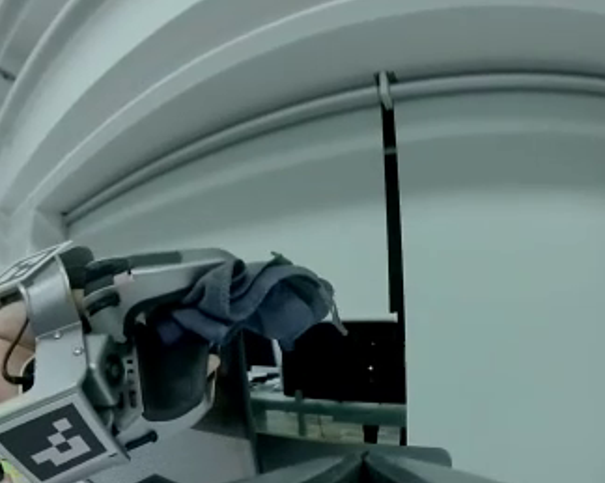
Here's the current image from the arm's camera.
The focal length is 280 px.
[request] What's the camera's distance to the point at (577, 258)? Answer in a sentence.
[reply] The z-distance from the camera to the point at (577, 258) is 420 mm.
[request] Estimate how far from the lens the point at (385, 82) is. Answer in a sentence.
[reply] The estimated depth of the point at (385, 82) from the camera is 675 mm.
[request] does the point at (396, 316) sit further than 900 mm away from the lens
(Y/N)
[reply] N
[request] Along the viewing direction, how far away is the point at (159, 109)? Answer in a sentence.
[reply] The point at (159, 109) sits 836 mm from the camera.
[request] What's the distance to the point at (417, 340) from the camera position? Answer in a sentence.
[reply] From the lens, the point at (417, 340) is about 545 mm away.
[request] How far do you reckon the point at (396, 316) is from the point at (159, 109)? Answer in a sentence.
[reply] The point at (396, 316) and the point at (159, 109) sit about 887 mm from each other.
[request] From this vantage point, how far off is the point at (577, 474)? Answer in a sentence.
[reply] The estimated depth of the point at (577, 474) from the camera is 286 mm.
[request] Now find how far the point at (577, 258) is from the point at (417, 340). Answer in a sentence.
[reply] Taking depth into account, the point at (417, 340) and the point at (577, 258) are 400 mm apart.
